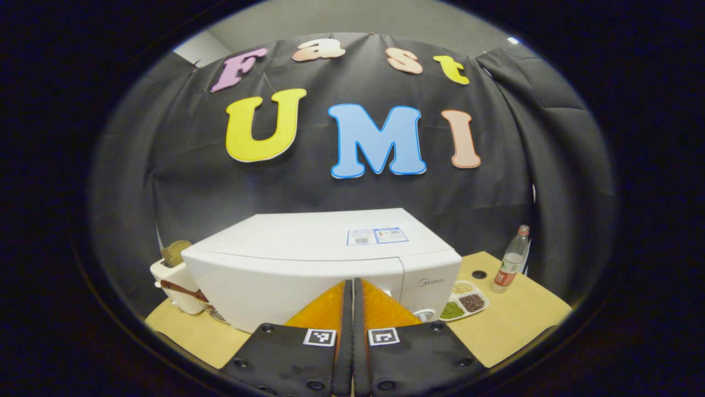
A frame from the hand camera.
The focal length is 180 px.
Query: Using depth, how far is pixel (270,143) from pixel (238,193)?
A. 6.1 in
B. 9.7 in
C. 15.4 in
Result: B.
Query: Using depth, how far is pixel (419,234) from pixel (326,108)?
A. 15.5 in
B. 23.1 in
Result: B.
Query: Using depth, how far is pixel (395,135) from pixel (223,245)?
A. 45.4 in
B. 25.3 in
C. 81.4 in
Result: B.
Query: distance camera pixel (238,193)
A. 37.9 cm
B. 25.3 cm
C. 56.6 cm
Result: C.
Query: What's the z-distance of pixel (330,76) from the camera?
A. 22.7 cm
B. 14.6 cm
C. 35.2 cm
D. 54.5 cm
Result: D.
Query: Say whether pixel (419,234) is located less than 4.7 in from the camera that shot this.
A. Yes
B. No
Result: B.
